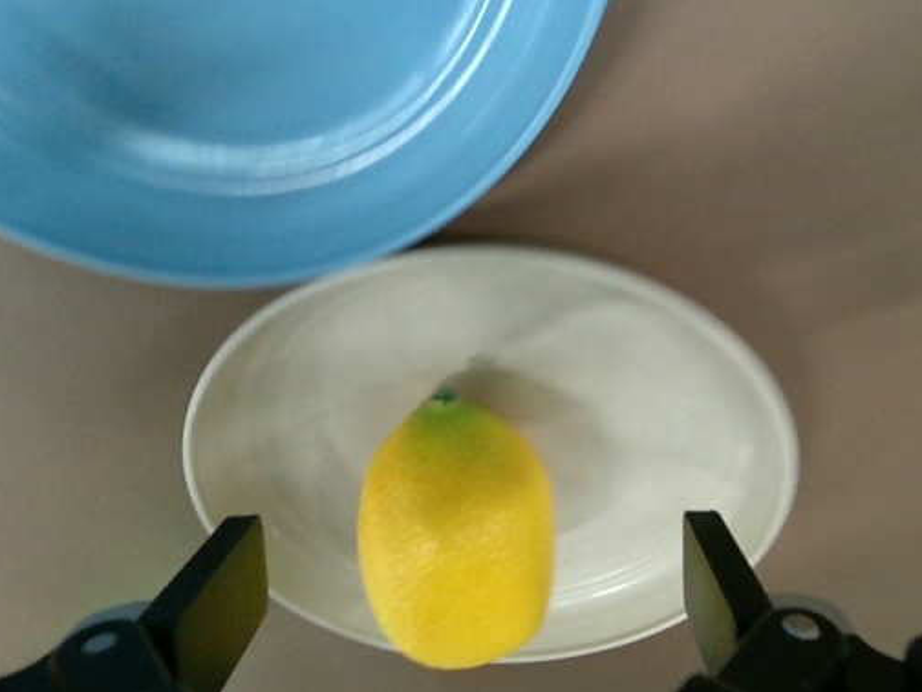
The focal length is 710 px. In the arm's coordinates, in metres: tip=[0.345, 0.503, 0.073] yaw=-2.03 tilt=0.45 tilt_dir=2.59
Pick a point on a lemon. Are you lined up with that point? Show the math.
Lemon: pixel (456, 533)
Going straight down, the gripper lands at: (494, 357)
Error right in the picture ≈ -0.008 m
Error up in the picture ≈ -0.025 m
Picture right, in the arm's axes = (cos(yaw), sin(yaw)) = (cos(-2.03), sin(-2.03)) = (-0.443, -0.896)
Picture up, in the arm's axes = (-sin(yaw), cos(yaw)) = (0.896, -0.443)
Move = error right × picture right + error up × picture up = -0.008 × (-0.443, -0.896) + (-0.025) × (0.896, -0.443) = (-0.019, 0.018) m
Target = tip + move = (0.345, 0.503) + (-0.019, 0.018) = (0.326, 0.521) m
Distance to move = √((-0.019)² + 0.018²) = 0.026 m
Lined up (within 0.02 m)? 0.026 ≥ 0.02, so no
